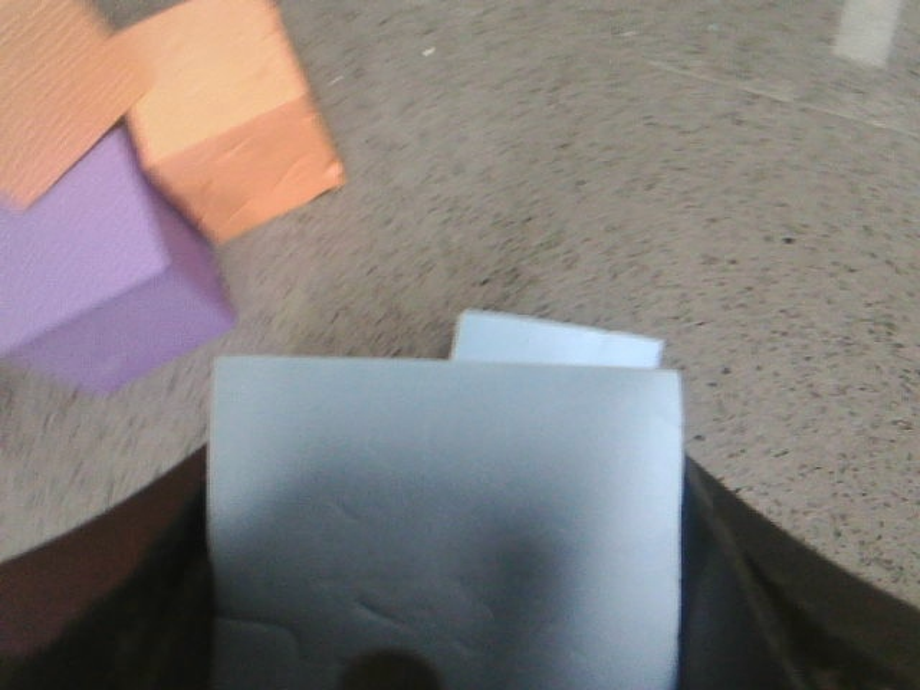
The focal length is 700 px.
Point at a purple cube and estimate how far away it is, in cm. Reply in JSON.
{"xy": [109, 283], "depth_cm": 23.4}
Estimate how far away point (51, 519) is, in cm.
27.2
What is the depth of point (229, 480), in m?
0.09
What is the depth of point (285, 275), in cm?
29.6
